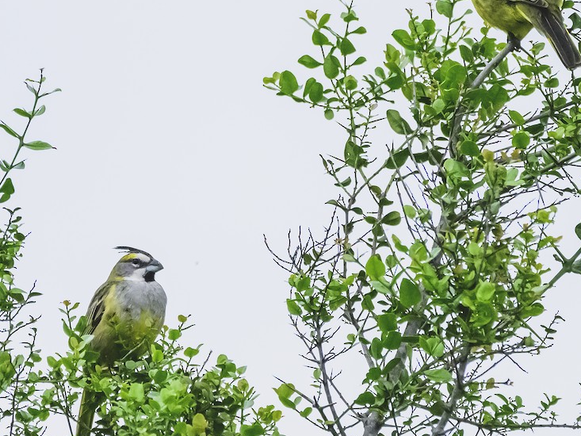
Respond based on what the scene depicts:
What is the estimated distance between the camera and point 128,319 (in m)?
14.0

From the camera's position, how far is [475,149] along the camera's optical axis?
302 inches

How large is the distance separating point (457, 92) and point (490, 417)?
50.4 inches

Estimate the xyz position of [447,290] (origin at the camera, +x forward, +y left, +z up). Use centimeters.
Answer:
(701, -48, -22)

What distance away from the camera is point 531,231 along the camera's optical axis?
295 inches

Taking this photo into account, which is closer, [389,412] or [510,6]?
[389,412]

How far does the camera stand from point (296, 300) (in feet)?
25.9

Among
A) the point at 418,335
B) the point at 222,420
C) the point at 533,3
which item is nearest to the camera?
the point at 418,335

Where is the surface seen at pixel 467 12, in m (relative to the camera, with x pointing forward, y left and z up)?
(8.79, -0.68, 0.79)

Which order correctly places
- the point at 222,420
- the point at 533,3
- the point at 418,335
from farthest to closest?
the point at 533,3 → the point at 222,420 → the point at 418,335

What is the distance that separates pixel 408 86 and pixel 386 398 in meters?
1.41

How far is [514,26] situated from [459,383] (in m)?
6.88

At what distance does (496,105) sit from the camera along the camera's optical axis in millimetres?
8078

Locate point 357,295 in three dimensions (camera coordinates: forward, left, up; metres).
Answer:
(7.85, -0.23, -0.26)

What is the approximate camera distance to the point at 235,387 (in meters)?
8.41

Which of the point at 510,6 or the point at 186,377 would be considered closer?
the point at 186,377

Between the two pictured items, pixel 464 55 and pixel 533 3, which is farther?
pixel 533 3

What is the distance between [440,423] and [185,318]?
8.37 ft

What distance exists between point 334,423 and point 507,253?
2.62 ft

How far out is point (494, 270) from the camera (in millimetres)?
7321

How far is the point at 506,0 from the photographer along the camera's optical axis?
13589 millimetres

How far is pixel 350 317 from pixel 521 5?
228 inches

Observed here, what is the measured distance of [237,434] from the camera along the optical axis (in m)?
8.17
